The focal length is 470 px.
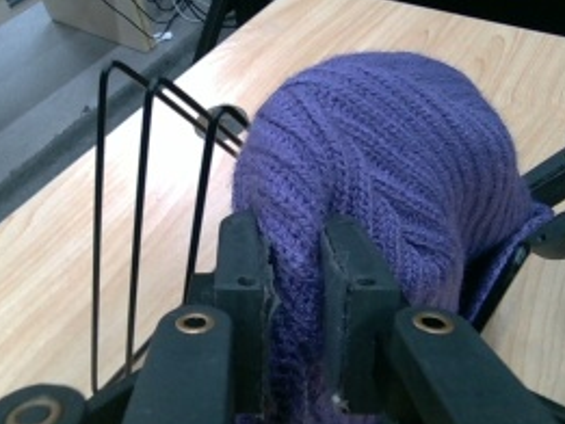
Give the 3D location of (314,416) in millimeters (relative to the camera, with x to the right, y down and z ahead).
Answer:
(6, 41, 94)

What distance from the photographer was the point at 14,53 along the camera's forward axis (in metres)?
1.65

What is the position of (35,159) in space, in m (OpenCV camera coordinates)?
(-0.707, -0.152, 1.286)

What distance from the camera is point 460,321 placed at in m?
0.07

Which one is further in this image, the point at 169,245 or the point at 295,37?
the point at 295,37

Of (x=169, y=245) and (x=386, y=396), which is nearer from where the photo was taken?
(x=386, y=396)

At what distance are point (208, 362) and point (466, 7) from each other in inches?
56.85

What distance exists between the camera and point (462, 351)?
0.07 m

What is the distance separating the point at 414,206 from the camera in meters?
0.11

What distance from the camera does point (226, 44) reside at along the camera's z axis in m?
0.50

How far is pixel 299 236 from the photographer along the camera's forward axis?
95mm

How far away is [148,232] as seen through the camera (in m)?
0.35

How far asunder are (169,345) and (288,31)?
1.605 ft

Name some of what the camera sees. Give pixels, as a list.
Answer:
- hat [397,135]

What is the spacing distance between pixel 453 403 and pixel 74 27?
199.0 centimetres

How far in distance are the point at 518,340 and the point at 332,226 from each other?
23.3cm

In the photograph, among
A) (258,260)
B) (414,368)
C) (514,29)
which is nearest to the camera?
(414,368)

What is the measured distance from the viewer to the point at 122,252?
34.1 centimetres
